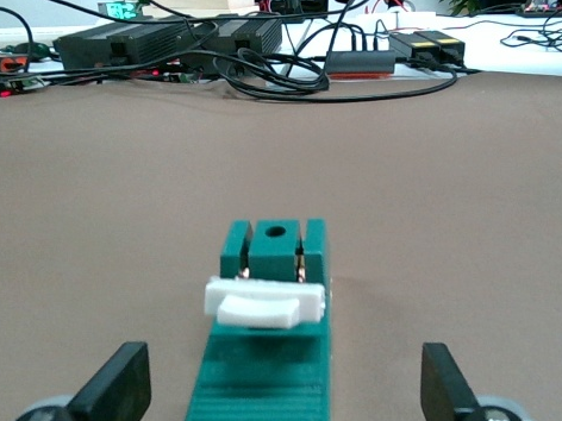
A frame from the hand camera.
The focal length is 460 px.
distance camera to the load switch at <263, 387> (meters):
0.15
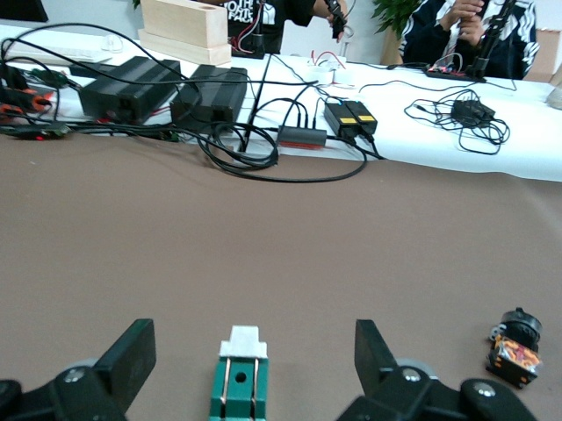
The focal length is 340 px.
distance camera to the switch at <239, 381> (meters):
0.26
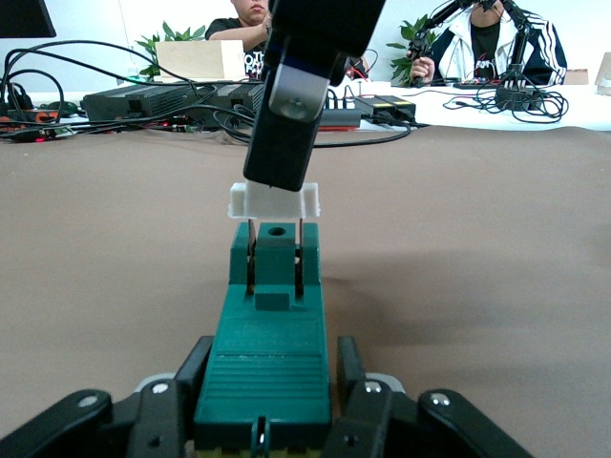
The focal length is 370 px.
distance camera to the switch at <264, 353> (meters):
0.13
